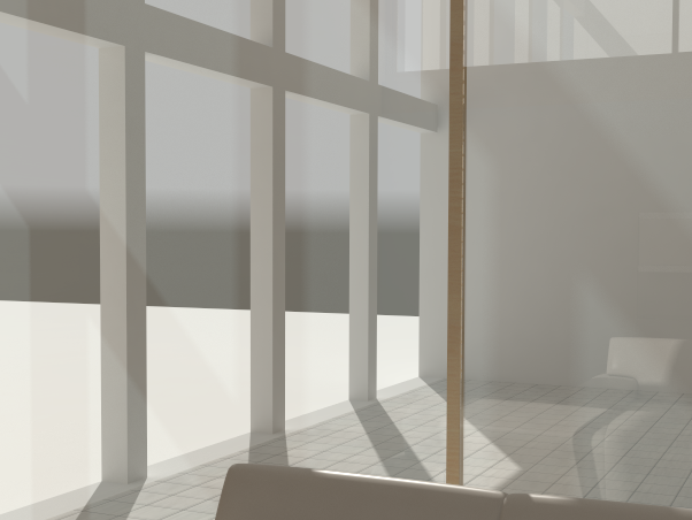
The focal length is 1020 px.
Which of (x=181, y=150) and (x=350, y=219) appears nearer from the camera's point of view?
(x=350, y=219)

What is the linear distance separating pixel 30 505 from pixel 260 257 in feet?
5.28

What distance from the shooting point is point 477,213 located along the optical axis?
3581mm

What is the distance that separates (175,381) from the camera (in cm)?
418

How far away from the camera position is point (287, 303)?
3.95 metres

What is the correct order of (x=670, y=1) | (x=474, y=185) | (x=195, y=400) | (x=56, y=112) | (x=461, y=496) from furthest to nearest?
(x=56, y=112)
(x=195, y=400)
(x=474, y=185)
(x=670, y=1)
(x=461, y=496)

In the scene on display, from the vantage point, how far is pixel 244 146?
13.2 feet

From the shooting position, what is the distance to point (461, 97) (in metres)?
3.60

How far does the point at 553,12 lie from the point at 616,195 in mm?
659

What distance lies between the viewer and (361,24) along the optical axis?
3792 mm

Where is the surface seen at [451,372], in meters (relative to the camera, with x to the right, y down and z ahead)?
(0.38, 0.40, 3.63)

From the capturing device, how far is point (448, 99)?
365cm

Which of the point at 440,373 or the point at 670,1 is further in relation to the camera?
the point at 440,373

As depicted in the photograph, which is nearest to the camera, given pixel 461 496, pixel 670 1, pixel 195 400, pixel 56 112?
pixel 461 496

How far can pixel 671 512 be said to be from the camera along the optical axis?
256 cm

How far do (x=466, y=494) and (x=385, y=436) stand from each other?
3.31ft

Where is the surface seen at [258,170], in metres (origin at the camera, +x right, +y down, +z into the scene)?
(-0.34, -0.35, 3.99)

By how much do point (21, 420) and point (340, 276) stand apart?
1.70 m

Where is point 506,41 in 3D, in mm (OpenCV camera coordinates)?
(555, -753, 3526)

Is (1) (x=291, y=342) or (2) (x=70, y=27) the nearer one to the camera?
(1) (x=291, y=342)

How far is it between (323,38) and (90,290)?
147cm

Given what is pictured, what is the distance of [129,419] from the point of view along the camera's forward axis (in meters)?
4.29

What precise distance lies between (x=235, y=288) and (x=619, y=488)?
1.65 meters
